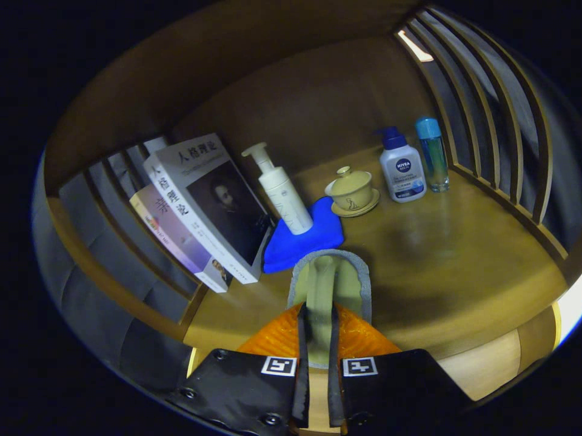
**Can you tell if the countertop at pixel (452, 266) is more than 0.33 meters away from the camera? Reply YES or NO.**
NO

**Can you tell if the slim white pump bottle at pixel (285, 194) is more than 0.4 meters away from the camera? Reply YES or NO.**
NO

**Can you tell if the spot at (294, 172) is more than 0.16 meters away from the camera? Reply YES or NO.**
YES

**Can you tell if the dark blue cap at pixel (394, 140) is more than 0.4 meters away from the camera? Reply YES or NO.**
NO

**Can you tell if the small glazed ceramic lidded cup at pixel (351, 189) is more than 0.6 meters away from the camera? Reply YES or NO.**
NO

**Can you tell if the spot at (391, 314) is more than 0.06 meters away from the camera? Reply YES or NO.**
YES

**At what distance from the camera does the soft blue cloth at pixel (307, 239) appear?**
It's about 0.290 meters away.

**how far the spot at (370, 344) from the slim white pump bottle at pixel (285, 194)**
Estimated: 0.258 meters.

